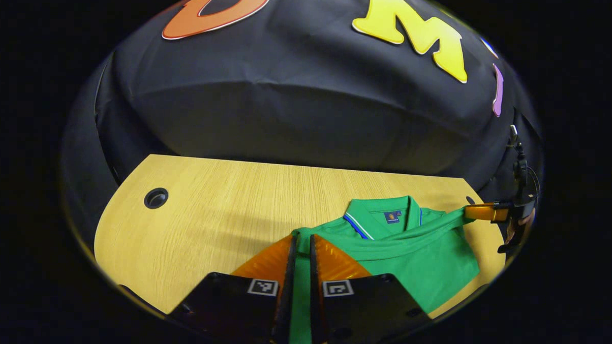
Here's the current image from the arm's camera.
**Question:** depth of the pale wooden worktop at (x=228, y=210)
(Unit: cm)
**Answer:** 21.8 cm

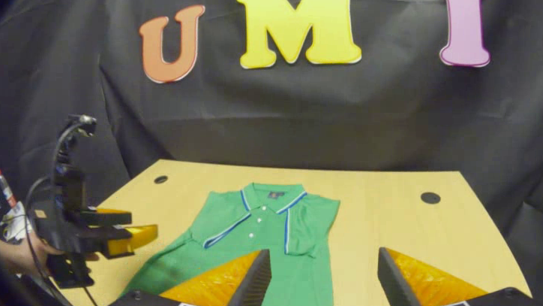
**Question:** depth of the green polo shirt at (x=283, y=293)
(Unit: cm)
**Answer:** 34.0 cm

